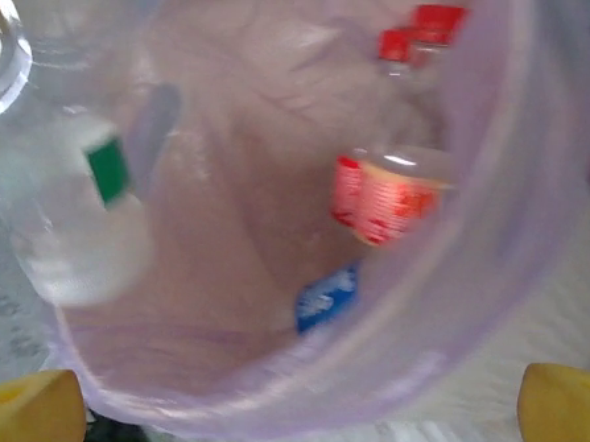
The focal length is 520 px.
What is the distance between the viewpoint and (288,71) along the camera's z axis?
361mm

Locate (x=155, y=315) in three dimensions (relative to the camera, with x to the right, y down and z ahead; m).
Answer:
(-0.080, 0.054, 0.296)

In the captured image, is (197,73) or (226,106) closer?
(197,73)

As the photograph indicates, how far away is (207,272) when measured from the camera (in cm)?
35.6

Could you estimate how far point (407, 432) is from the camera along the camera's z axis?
1.407 feet

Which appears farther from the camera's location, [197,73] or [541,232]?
[197,73]

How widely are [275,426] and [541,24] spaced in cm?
15.0

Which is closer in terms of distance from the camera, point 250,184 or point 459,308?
point 459,308

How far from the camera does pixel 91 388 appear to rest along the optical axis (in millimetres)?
220

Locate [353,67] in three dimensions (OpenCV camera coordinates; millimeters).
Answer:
(41, -110, 364)

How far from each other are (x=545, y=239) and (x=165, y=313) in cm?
21.2

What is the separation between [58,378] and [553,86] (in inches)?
6.07

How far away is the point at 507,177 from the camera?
145 mm

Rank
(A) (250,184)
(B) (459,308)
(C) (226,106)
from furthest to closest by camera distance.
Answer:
(A) (250,184)
(C) (226,106)
(B) (459,308)

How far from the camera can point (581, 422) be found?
76mm

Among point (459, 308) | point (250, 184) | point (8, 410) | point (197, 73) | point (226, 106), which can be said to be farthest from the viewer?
point (250, 184)

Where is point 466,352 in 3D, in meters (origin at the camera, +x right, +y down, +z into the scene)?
(0.057, 0.044, 0.173)

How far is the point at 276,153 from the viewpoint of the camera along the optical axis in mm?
396

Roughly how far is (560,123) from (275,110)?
0.242m

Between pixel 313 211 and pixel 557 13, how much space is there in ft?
0.916

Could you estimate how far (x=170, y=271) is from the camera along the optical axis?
331mm

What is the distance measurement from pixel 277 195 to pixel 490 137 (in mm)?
280

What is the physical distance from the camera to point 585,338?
0.307m
